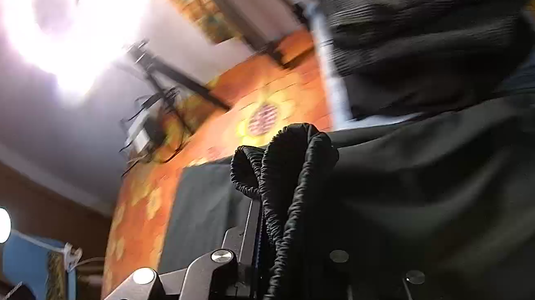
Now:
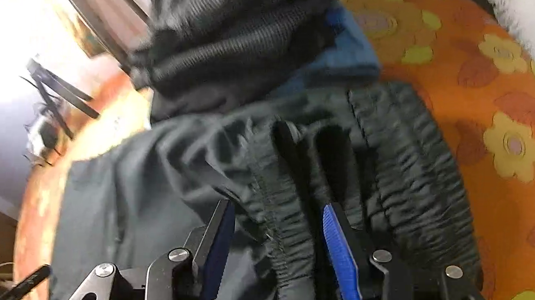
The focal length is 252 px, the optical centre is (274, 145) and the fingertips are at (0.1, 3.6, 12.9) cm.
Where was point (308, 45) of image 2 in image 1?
[522, 41]
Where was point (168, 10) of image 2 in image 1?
out of view
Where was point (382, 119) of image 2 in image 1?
out of view
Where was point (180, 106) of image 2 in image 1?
[402, 96]
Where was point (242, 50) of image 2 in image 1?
[477, 40]
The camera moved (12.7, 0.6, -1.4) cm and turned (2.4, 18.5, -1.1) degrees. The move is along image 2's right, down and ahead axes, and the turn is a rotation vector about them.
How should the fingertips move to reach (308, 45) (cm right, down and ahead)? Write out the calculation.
In image 1: (522, 41)
Lens distortion: too large to triangulate
Depth by eye ≈ 18.8 cm
Right of the camera ≈ 2.7 cm
Down from the camera ≈ -8.0 cm
Offset = (right, down, depth) - fingertips = (2.7, -8.0, 18.8) - (0.1, 3.6, 12.9) = (2.6, -11.6, 5.9) cm
Between the fingers? no
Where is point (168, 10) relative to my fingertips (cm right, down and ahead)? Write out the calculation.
In image 1: out of view, so can't triangulate
Depth by eye ≈ 21.9 cm
Right of the camera ≈ -11.0 cm
Down from the camera ≈ -14.1 cm
Offset = (right, down, depth) - fingertips = (-11.0, -14.1, 21.9) - (0.1, 3.6, 12.9) = (-11.1, -17.7, 9.0) cm
Between the fingers? no
